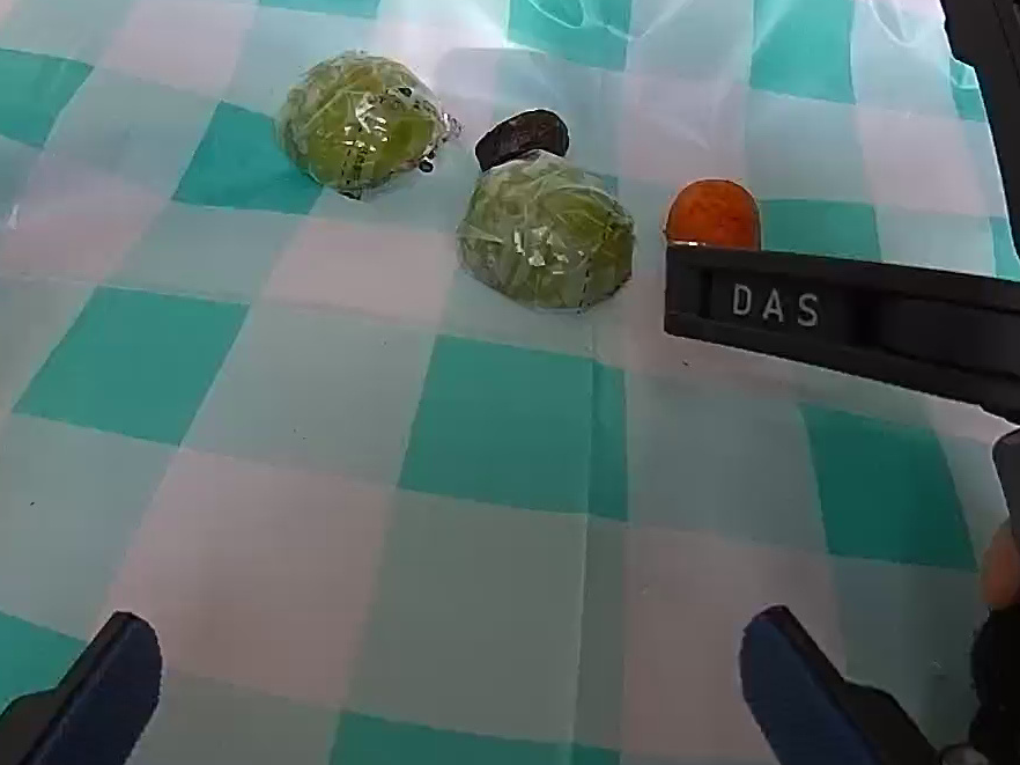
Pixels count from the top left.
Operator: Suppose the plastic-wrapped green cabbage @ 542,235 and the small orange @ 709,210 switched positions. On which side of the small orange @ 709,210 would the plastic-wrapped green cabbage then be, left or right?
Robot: Right.
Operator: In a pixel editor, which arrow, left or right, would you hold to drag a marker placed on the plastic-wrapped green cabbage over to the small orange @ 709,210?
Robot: Right.
